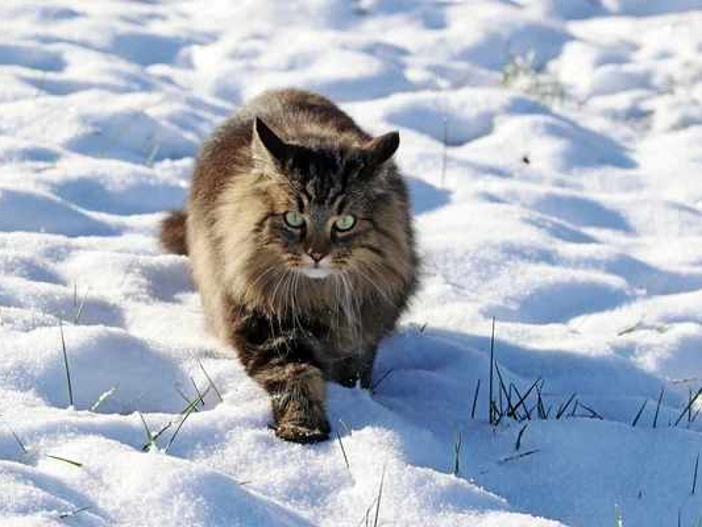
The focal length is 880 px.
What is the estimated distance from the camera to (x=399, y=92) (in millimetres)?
5765

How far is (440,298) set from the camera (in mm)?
3849

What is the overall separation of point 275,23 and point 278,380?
4.46m

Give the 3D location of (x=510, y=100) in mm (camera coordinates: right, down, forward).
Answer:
(1014, -1034, 5603)

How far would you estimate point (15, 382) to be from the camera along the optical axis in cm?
242

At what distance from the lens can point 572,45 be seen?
21.7 ft

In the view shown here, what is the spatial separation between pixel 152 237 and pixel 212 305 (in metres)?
1.00

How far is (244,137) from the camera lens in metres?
3.26

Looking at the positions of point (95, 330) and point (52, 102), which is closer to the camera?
point (95, 330)

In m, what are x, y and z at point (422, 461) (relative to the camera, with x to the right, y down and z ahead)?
(0.19, 0.53, 2.36)

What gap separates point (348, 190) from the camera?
278cm

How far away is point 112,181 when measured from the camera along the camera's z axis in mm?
4284

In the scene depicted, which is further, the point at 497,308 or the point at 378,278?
the point at 497,308

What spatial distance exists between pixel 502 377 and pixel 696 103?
3598 mm

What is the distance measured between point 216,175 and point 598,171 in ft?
8.79

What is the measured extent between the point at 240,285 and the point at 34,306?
720 mm

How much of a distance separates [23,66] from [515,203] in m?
3.02

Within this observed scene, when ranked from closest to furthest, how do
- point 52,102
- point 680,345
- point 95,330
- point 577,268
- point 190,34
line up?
point 95,330
point 680,345
point 577,268
point 52,102
point 190,34

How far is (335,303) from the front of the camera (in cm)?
294

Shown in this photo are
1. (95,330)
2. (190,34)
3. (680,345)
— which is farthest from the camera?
(190,34)

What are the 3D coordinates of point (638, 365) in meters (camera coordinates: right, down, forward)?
(1.09, 0.39, 3.35)

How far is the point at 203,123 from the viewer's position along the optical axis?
512 centimetres
